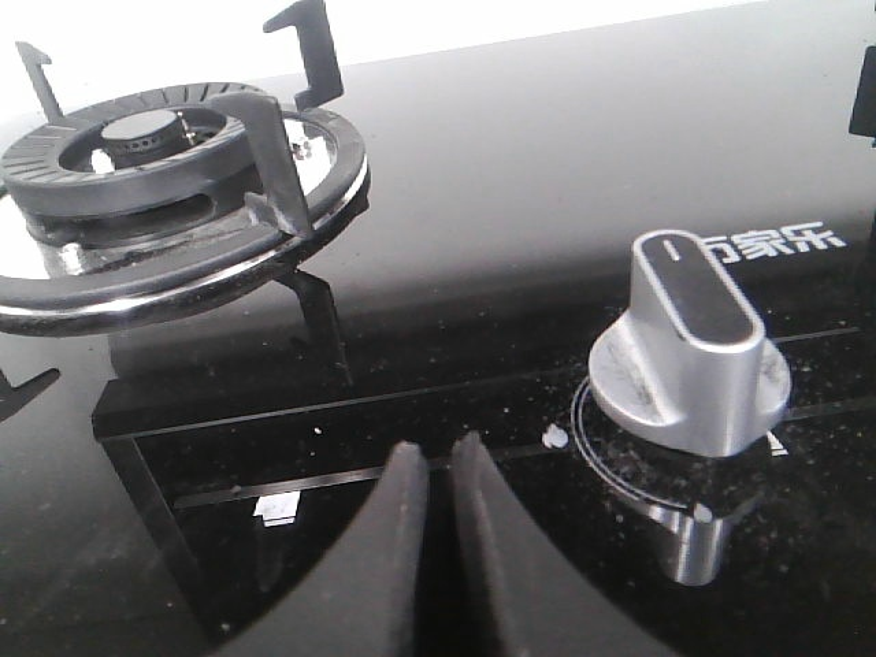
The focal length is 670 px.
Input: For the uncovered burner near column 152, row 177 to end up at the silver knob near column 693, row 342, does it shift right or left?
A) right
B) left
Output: A
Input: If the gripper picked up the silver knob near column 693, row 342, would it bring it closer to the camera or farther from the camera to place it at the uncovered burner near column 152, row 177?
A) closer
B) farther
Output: B
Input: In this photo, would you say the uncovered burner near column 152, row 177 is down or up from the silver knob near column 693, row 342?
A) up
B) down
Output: A
